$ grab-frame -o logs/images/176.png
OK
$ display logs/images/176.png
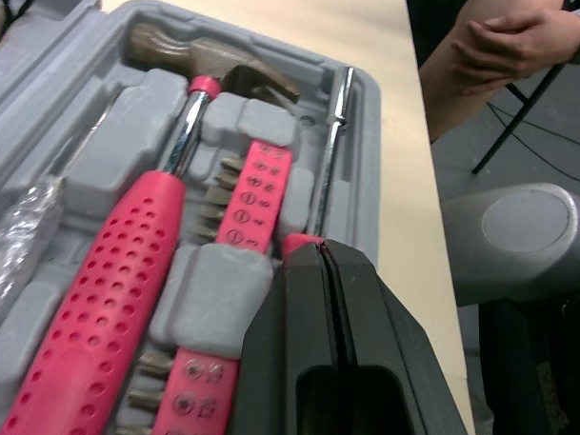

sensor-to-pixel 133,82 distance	14.8cm
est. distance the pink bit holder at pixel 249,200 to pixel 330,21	16.6cm
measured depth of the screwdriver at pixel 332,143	14.8cm
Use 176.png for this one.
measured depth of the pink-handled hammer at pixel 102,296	9.3cm
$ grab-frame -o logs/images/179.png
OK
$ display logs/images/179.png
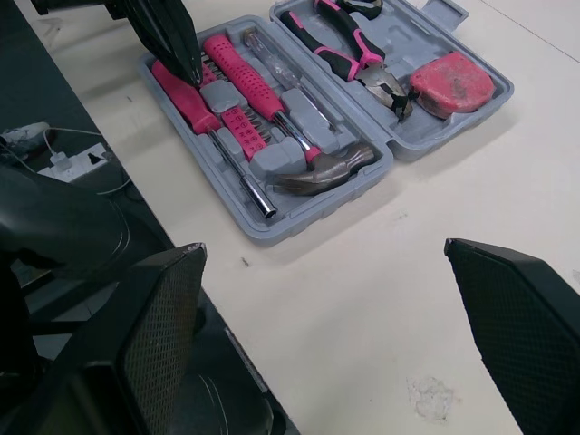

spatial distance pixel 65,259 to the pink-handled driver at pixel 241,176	24.9cm
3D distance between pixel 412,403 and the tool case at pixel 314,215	12.5cm
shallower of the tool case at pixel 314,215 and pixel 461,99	the tool case at pixel 314,215
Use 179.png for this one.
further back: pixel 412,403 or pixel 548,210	pixel 548,210
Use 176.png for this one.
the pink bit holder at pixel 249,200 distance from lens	12.1cm
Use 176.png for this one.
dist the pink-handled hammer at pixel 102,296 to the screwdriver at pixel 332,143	9.8cm
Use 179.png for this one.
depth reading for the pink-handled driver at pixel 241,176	25.5cm
